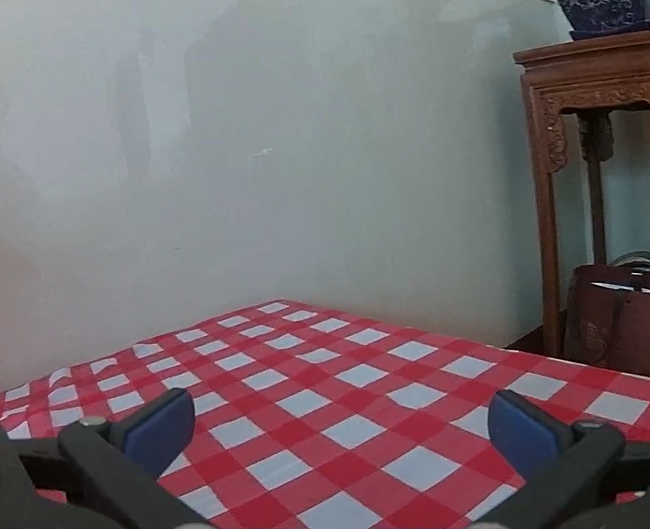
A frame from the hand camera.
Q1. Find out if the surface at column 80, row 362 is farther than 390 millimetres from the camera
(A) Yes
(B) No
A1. A

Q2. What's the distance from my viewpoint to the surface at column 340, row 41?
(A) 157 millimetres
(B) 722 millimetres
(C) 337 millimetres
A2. B

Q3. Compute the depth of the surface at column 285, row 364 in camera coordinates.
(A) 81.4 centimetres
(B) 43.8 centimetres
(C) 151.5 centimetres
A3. B

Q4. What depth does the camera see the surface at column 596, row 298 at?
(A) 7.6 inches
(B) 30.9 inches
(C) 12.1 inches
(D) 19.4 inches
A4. B

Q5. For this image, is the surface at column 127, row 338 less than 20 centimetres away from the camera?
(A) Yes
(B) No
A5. B

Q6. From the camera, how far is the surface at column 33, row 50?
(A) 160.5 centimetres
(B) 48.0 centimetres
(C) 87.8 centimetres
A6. B

